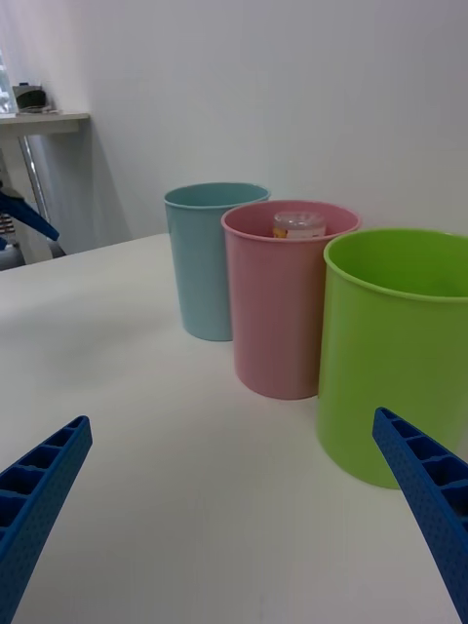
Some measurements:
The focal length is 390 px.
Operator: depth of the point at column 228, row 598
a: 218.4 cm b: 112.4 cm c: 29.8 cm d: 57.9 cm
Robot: c: 29.8 cm
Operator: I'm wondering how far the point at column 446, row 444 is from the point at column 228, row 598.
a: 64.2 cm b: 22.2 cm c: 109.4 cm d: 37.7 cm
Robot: b: 22.2 cm
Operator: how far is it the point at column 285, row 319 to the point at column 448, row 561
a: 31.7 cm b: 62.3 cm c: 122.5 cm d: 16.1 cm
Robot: a: 31.7 cm
